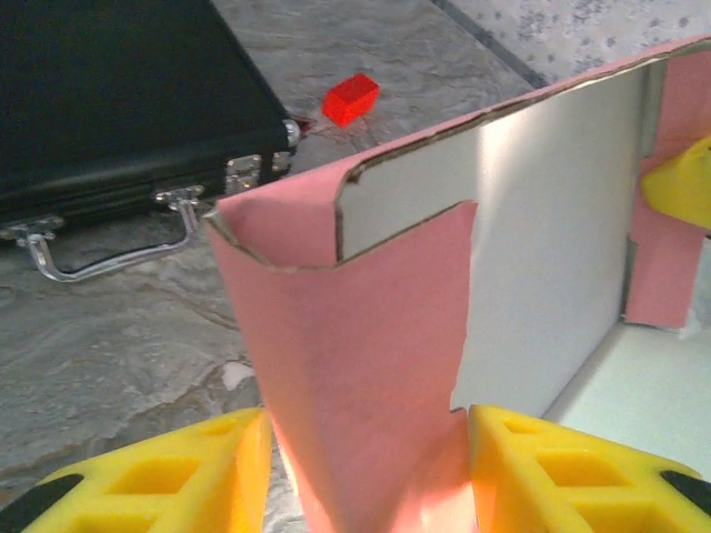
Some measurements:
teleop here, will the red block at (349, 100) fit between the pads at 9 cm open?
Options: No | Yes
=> Yes
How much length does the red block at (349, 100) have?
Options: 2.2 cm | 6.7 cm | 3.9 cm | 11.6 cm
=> 6.7 cm
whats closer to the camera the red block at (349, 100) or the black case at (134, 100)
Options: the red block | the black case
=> the black case
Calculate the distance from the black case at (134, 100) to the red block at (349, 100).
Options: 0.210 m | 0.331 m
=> 0.210 m
